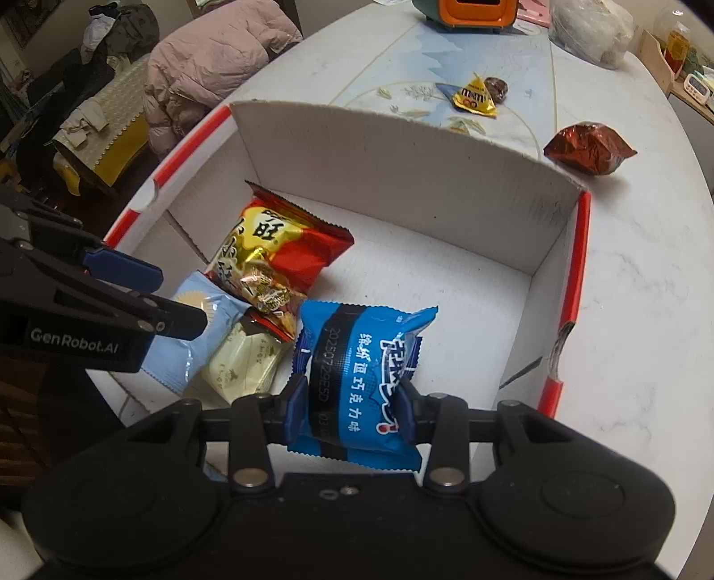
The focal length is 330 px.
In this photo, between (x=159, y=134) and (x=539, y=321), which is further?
(x=159, y=134)

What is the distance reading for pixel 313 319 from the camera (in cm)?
14.4

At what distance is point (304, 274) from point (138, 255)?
0.128m

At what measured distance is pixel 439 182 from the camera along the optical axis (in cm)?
22.4

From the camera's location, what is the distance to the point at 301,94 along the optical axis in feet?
1.358

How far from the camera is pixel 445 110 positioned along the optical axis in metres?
0.367

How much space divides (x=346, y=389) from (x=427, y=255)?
6.76 inches

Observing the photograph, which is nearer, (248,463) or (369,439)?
(248,463)

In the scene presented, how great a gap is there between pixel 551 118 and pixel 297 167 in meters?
0.352

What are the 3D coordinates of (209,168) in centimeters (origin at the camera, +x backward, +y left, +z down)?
(-24.4, 12.1, -10.2)

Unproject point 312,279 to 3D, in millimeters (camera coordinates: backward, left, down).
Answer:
(-234, 31, -7)

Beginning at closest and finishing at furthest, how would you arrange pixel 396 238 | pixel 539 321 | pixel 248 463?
pixel 248 463
pixel 539 321
pixel 396 238

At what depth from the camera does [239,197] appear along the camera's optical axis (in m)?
0.297

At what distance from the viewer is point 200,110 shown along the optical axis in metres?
0.881

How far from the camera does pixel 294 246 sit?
219mm

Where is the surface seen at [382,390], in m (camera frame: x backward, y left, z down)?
(-0.121, -0.010, 0.038)

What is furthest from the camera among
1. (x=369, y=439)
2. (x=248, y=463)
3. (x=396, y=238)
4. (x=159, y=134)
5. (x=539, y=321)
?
(x=159, y=134)

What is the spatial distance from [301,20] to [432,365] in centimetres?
147.5

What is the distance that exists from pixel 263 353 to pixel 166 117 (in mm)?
1115

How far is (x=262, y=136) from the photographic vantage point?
0.845 feet

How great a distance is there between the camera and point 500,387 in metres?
0.213

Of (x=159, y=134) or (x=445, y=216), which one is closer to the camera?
(x=445, y=216)

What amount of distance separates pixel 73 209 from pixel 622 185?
247.1cm
